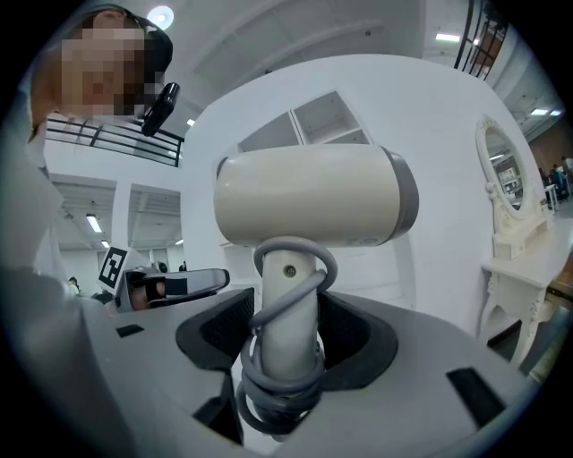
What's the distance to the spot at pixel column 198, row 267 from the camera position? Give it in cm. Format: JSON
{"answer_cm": 145.3}
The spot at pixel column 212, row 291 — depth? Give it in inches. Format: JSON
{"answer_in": 5.8}
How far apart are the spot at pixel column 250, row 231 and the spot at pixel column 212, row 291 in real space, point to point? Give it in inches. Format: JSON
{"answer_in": 4.9}
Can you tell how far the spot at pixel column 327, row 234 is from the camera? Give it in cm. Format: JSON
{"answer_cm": 7.9}
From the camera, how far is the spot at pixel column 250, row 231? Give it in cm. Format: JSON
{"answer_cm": 8.2}
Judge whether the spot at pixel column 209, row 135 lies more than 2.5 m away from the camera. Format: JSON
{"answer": false}
